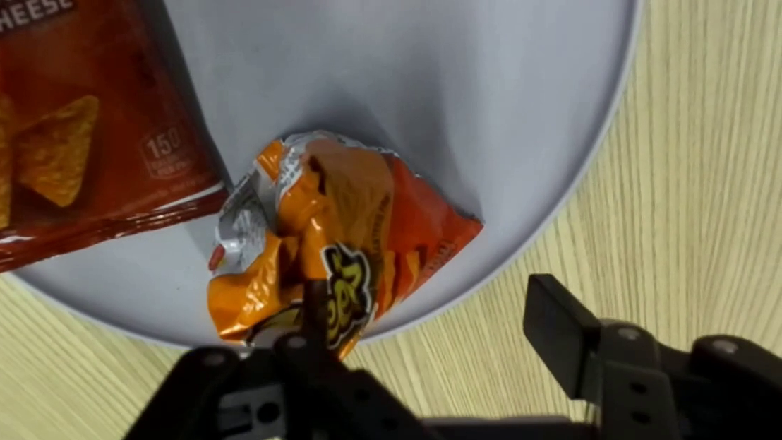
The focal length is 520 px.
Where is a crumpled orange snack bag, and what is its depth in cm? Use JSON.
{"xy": [337, 225], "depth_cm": 15.7}
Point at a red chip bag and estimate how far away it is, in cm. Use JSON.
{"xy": [49, 140], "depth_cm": 15.7}
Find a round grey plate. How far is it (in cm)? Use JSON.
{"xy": [514, 140], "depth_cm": 20.0}
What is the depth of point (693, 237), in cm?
23.8
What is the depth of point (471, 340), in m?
0.275
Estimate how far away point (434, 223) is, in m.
0.195
